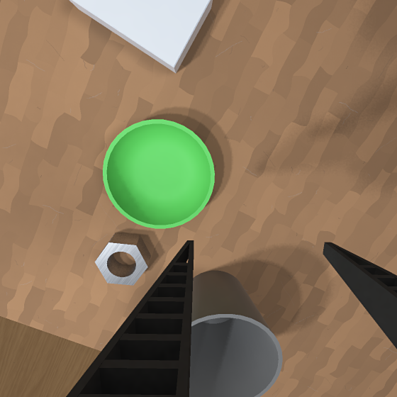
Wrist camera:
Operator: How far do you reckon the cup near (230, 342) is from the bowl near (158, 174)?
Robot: 165 millimetres or so.
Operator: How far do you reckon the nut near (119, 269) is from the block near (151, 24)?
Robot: 192 millimetres or so.
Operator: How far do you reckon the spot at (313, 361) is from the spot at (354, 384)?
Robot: 60 millimetres or so.
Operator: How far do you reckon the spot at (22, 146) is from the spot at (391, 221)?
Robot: 324 millimetres or so.
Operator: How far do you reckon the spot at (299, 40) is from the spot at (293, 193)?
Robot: 119 millimetres or so.
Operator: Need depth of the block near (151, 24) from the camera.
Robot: The block near (151, 24) sits about 178 millimetres away.
